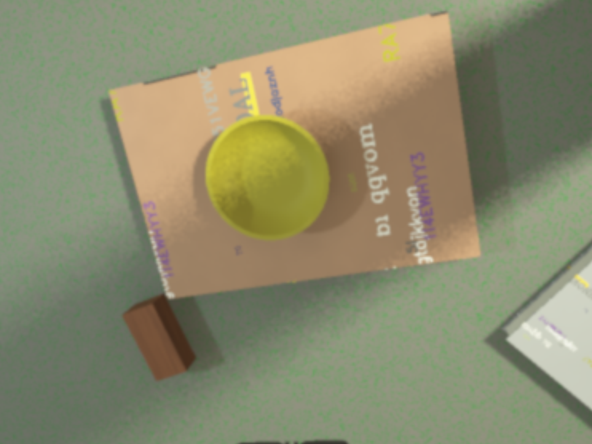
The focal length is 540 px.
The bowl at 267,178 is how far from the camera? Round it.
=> 35 centimeters
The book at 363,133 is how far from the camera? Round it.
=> 34 centimeters
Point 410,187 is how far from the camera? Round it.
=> 34 centimeters
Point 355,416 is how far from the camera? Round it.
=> 41 centimeters
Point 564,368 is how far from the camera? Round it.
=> 35 centimeters
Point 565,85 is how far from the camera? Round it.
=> 32 centimeters
